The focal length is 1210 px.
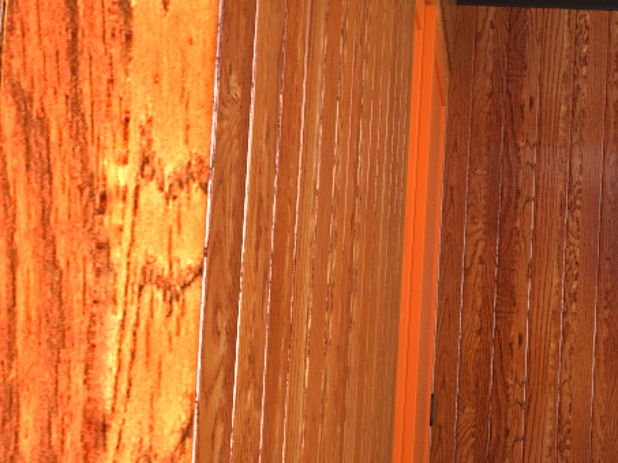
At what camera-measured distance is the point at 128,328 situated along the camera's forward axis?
0.85 m

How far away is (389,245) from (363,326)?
391 mm

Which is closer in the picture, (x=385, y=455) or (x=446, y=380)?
(x=385, y=455)

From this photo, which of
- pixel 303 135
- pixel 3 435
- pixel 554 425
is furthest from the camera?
pixel 554 425

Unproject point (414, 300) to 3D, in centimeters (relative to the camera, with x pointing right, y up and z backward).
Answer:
(29, -19, -335)

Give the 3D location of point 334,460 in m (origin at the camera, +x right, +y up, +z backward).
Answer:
(0.03, -0.30, -1.55)

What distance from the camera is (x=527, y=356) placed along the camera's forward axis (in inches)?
165

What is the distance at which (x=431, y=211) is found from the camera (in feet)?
12.7

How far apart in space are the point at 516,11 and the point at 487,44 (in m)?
0.16

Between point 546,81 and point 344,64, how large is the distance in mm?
2931

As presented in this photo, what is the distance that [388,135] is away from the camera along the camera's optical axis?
2.09 meters

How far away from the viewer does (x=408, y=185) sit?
3.28 m

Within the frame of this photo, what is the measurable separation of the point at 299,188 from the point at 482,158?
3154mm

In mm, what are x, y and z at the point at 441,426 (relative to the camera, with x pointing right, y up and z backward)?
(461, -686, -4192)

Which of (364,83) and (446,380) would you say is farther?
(446,380)

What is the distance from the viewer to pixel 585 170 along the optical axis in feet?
13.9

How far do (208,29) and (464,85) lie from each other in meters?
3.55

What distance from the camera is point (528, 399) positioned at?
4.16 metres

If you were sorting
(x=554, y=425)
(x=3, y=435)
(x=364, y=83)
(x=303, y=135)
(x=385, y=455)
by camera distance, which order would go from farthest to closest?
(x=554, y=425)
(x=385, y=455)
(x=364, y=83)
(x=303, y=135)
(x=3, y=435)

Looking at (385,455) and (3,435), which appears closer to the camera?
(3,435)

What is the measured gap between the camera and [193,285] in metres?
0.85

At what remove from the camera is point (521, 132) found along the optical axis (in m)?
4.29

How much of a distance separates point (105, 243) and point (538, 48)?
12.0 feet
